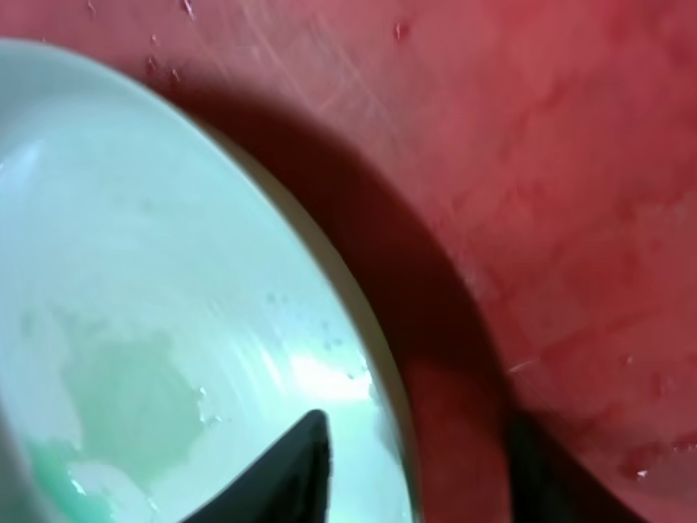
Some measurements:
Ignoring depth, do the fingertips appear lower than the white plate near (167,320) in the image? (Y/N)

Y

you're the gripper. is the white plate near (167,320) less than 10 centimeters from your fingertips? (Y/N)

Y

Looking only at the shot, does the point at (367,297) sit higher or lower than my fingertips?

higher

